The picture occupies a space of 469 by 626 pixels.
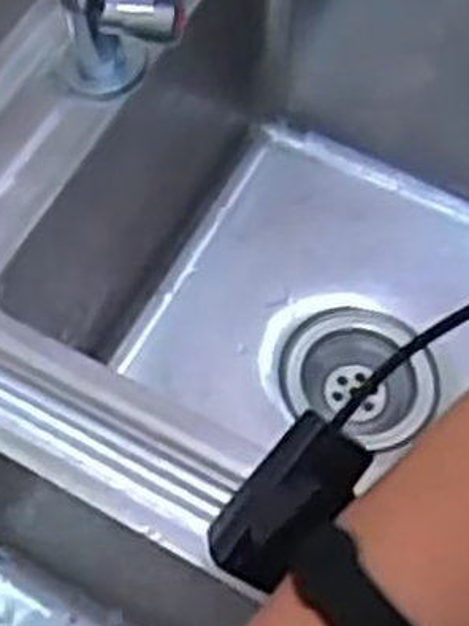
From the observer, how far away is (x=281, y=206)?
3.027 feet

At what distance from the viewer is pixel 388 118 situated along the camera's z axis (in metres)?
0.894

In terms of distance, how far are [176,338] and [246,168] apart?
177mm

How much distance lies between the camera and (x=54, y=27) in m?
0.674

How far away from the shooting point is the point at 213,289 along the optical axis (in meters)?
0.882

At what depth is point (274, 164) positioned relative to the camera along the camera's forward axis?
939mm

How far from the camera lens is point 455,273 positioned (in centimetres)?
89.6

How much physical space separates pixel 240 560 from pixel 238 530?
11 millimetres

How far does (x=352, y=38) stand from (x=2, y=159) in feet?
1.058

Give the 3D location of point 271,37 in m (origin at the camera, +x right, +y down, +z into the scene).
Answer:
(0.031, -0.219, 0.873)

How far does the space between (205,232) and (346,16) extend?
0.678 ft

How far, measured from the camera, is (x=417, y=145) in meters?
0.900

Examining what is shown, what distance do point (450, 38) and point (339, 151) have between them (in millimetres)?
185

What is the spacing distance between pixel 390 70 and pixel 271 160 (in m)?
0.142

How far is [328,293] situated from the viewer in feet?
2.944

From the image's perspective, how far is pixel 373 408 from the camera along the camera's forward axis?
86.8 centimetres

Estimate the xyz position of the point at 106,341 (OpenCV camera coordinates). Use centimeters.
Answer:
(-9.5, 2.1, 83.2)

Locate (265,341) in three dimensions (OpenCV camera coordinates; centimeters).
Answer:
(2.3, 2.0, 86.4)
